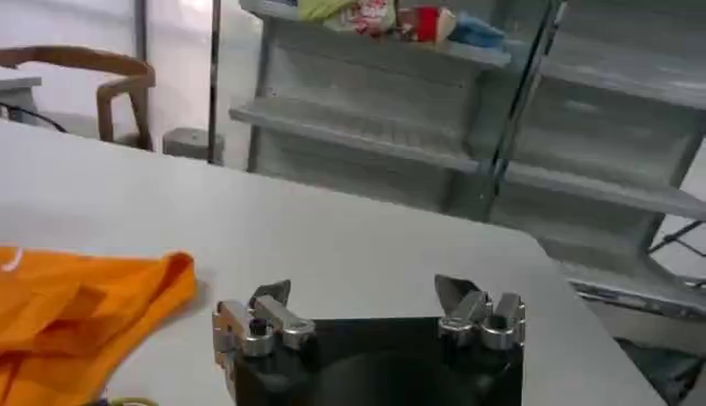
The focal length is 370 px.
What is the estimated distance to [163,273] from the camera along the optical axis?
34.2 cm

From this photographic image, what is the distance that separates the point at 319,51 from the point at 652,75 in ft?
4.216

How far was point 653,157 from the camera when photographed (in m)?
1.466

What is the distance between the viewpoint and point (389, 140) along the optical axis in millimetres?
1319

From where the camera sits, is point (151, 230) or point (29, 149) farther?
point (29, 149)

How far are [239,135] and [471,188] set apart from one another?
0.942 metres

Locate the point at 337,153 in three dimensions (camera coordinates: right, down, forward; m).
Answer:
(-0.093, -0.253, 1.661)

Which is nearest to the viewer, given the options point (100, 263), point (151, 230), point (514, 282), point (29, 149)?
point (100, 263)

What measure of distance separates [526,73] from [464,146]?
0.453 metres

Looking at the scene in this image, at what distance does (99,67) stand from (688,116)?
98.75 inches

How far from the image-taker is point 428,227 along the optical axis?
0.580 m

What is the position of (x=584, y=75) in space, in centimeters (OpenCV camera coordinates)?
(70.7, -41.8, 112.8)

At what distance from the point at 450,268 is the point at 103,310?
1.241 ft

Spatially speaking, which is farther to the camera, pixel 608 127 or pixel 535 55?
pixel 608 127

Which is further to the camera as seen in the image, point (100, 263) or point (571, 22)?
point (571, 22)

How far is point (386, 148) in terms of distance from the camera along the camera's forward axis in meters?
1.281

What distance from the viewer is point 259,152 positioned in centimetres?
170.5

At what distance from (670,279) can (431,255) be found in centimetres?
157.6

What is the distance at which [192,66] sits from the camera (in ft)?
6.013

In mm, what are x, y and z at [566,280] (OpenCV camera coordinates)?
(293, 99, 509)

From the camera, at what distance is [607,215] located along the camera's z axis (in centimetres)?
152.1

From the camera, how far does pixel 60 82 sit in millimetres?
1836

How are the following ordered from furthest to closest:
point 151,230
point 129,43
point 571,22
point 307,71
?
point 129,43
point 307,71
point 571,22
point 151,230
